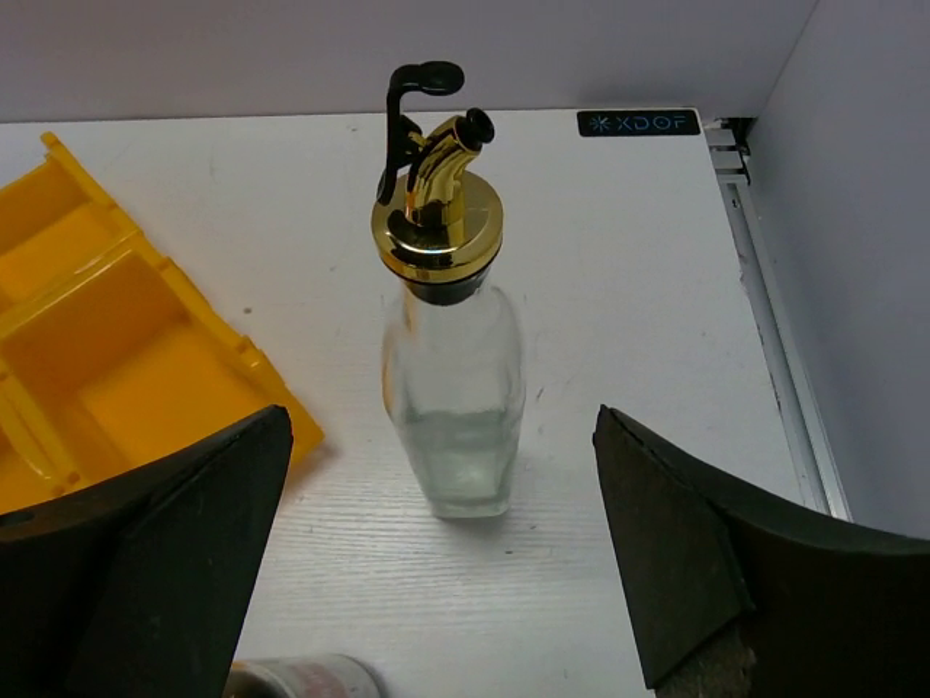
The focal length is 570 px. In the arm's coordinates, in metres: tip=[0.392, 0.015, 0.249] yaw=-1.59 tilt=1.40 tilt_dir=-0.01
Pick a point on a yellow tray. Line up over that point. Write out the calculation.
Yellow tray: at (124, 370)
Spot straight below the gripper: (470, 569)
Error right in the picture ≈ -0.257 m
Error up in the picture ≈ 0.135 m
Picture right, in the arm's axes = (cos(yaw), sin(yaw)) = (cos(-1.59), sin(-1.59)) = (-0.019, -1.000)
Picture up, in the arm's axes = (-sin(yaw), cos(yaw)) = (1.000, -0.019)
Move = error right * picture right + error up * picture up = -0.257 * (-0.019, -1.000) + 0.135 * (1.000, -0.019) = (0.140, 0.254) m
New position = tip + move = (0.392, 0.015) + (0.140, 0.254) = (0.532, 0.269) m
Length of the move = sqrt(0.140^2 + 0.254^2) = 0.290 m
Lined up before the move (within 0.02 m)? 0.290 >= 0.02, so no
